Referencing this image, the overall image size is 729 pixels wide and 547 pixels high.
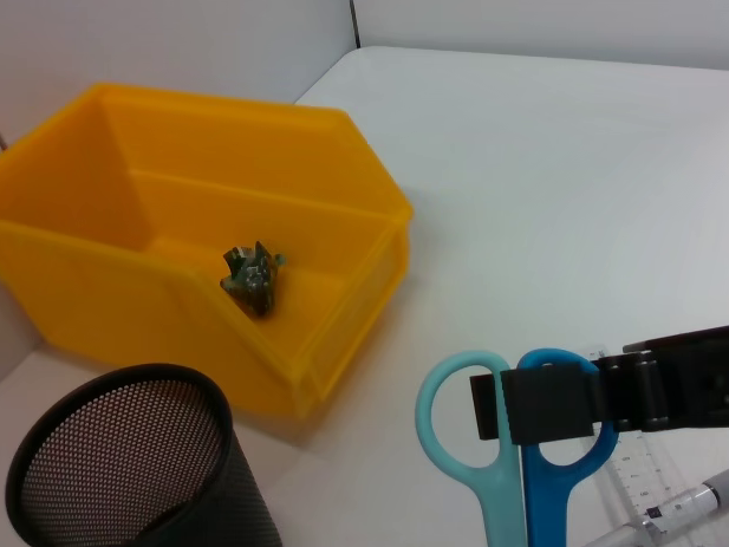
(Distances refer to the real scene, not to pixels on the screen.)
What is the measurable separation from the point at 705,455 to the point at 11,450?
0.36 metres

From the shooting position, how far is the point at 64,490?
0.28 m

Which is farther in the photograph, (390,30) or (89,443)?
(390,30)

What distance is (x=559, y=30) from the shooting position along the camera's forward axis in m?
0.65

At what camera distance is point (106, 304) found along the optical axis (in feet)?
1.21

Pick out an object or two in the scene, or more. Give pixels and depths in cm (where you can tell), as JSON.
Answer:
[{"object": "clear ruler", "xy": [633, 477]}, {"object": "handles", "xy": [512, 456]}, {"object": "yellow bin", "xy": [131, 217], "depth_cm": 49.8}, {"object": "black mesh pen holder", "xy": [131, 464]}]

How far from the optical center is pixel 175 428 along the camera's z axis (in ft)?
1.01

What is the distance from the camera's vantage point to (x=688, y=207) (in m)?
0.47

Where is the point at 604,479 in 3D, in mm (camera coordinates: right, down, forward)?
(112, 96, 339)

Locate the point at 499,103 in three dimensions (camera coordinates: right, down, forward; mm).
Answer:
(113, -143, 610)

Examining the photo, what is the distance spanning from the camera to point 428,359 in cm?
40.9

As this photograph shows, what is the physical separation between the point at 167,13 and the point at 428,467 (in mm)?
360

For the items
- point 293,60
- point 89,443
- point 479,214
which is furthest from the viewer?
point 293,60

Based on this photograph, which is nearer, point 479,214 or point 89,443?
point 89,443

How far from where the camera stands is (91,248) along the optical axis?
1.096ft

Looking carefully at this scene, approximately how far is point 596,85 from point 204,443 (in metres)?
0.46

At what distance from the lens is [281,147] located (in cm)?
41.7

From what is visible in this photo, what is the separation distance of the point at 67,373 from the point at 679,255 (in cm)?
38.0
